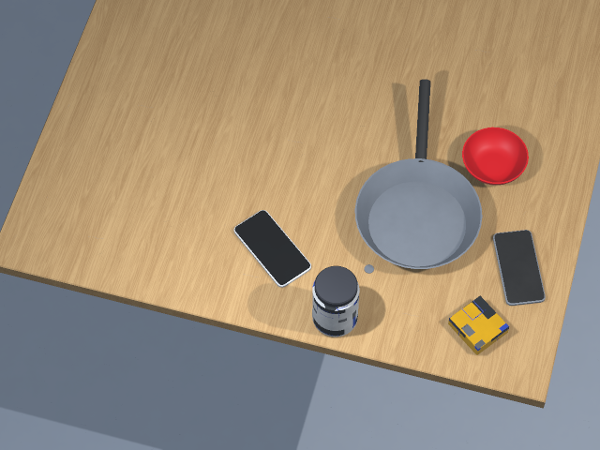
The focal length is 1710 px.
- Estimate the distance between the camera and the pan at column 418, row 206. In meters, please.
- 3.29 m
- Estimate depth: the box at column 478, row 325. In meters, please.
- 3.14 m
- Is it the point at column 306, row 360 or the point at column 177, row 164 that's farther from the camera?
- the point at column 306, row 360
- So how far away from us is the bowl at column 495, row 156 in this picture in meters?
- 3.34 m
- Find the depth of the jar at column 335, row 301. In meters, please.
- 3.04 m
